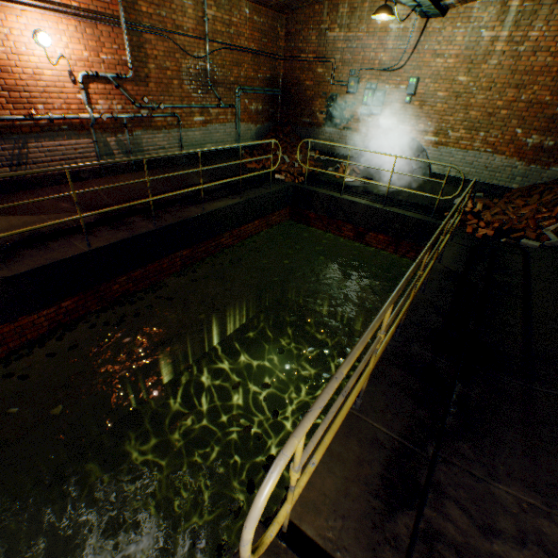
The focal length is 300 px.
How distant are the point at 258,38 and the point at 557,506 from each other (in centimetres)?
1164

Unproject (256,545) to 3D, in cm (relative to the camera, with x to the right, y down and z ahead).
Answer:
(-10, 127, 146)

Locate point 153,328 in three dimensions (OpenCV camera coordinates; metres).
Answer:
(-2.85, 1.13, 6.94)

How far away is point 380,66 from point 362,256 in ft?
18.1

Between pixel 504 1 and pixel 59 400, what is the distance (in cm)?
1262

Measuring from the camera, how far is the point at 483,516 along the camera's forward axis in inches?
81.7

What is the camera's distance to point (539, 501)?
212 centimetres

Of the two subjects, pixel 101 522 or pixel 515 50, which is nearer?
pixel 101 522

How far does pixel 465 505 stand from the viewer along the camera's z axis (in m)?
2.13

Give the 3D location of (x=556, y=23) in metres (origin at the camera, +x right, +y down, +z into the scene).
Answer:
(6.06, -5.57, 6.38)

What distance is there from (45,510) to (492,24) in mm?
14091

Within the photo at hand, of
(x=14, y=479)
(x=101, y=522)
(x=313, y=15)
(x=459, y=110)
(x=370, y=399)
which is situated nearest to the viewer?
(x=370, y=399)

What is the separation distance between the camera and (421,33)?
7.78 meters

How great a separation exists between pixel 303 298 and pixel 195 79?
742 centimetres

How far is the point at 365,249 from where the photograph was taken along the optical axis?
8817mm

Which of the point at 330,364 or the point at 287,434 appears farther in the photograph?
the point at 330,364

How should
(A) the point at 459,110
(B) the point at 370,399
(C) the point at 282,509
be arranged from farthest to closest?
(A) the point at 459,110, (B) the point at 370,399, (C) the point at 282,509

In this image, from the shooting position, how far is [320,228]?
371 inches

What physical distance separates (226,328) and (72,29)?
24.8 feet

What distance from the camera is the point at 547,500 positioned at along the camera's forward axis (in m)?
2.13

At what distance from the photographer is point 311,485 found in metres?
2.30

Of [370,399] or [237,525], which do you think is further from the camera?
[237,525]

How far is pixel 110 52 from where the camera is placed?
6243mm
